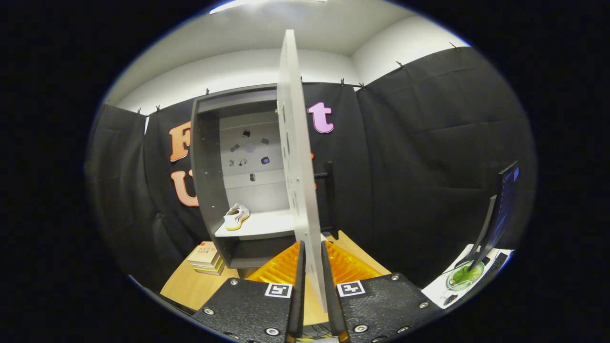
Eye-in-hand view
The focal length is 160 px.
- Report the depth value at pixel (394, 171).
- ~941mm
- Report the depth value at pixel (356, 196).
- ~1075mm
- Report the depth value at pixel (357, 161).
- ~1058mm
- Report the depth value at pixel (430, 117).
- ~622mm
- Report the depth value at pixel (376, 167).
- ~1077mm
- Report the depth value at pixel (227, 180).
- ~803mm
